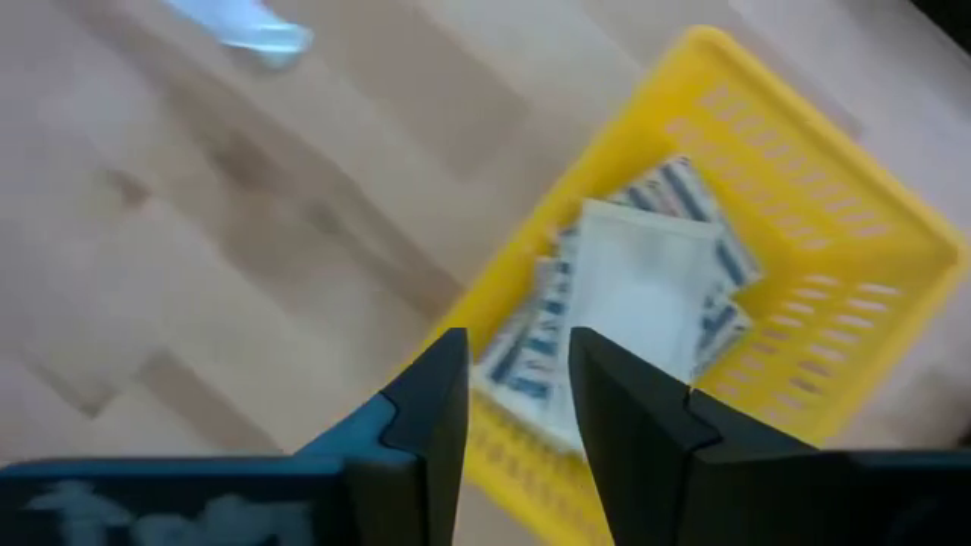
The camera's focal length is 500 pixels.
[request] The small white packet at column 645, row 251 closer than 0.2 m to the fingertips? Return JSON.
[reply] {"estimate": true}
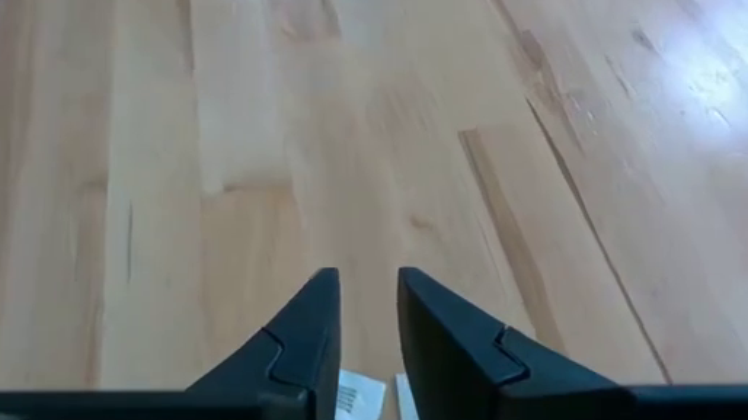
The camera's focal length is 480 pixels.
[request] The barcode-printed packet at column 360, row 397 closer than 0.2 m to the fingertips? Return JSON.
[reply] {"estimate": true}
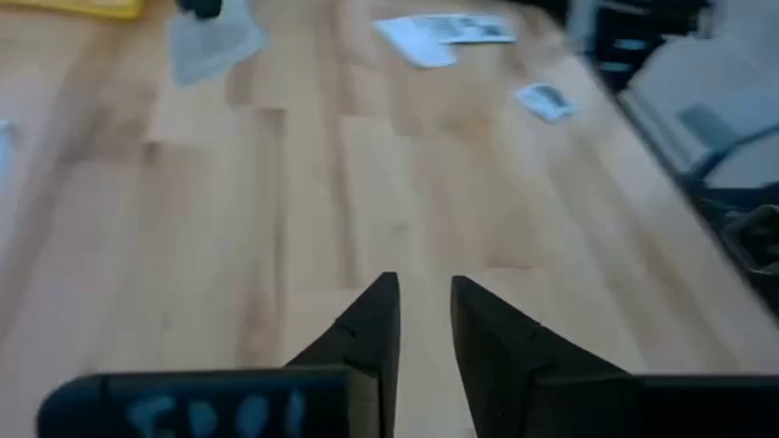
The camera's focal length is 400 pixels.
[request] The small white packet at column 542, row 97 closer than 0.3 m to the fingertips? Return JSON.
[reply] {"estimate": false}
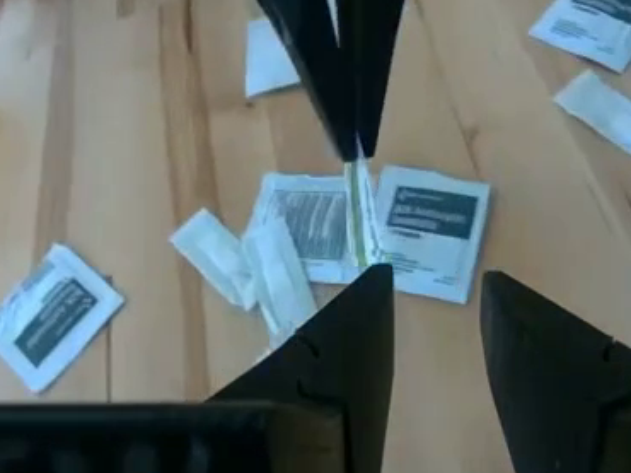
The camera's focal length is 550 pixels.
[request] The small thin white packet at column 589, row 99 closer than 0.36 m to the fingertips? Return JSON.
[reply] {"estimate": true}
